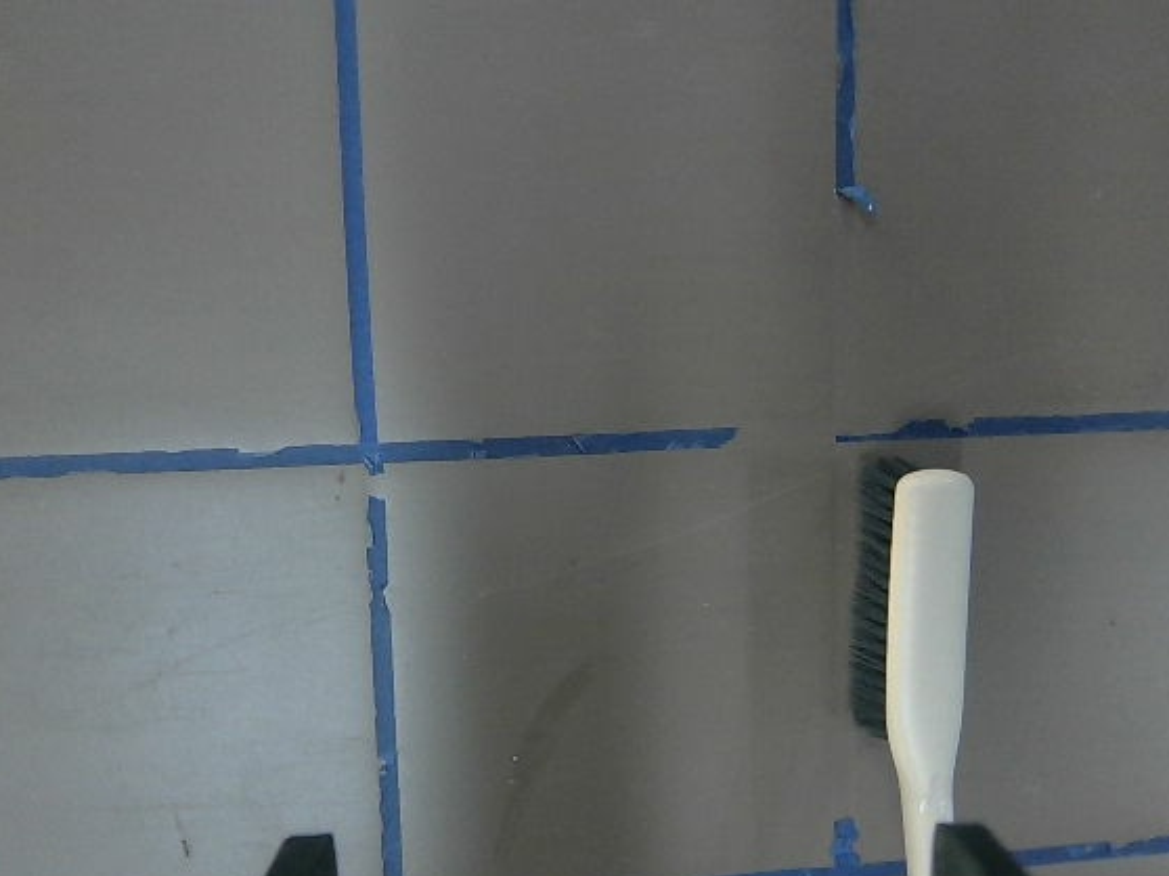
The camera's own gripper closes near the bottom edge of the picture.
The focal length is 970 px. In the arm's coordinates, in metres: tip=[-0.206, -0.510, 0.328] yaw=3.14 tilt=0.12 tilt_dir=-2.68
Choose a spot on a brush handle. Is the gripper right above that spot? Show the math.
Brush handle: pixel (935, 501)
Where the gripper would land: (510, 583)
Error right in the image: about 0.199 m
Error up in the image: about 0.038 m
Image right, in the arm's axes = (cos(yaw), sin(yaw)) = (cos(3.14), sin(3.14)) = (-1.000, 0.002)
Image up, in the arm's axes = (-sin(yaw), cos(yaw)) = (-0.002, -1.000)
Move = error right * image right + error up * image up = 0.199 * (-1.000, 0.002) + 0.038 * (-0.002, -1.000) = (-0.199, -0.038) m
Target = tip + move = (-0.206, -0.510) + (-0.199, -0.038) = (-0.405, -0.548) m
Distance to move = sqrt((-0.199)^2 + (-0.038)^2) = 0.203 m
Lined up (within 0.02 m)? 0.203 >= 0.02, so no
